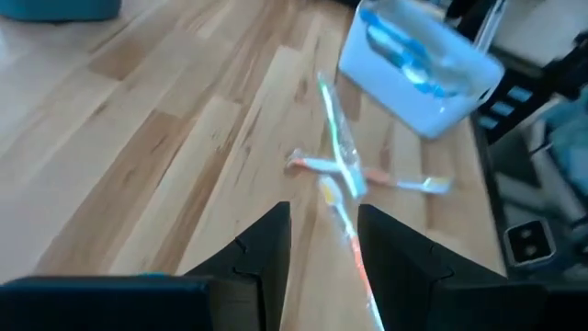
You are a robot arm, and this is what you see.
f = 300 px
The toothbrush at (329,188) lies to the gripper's right.
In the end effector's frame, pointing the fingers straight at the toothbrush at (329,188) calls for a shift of 0.024 m to the right and 0.071 m down.
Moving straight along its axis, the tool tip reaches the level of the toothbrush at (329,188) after 0.188 m.
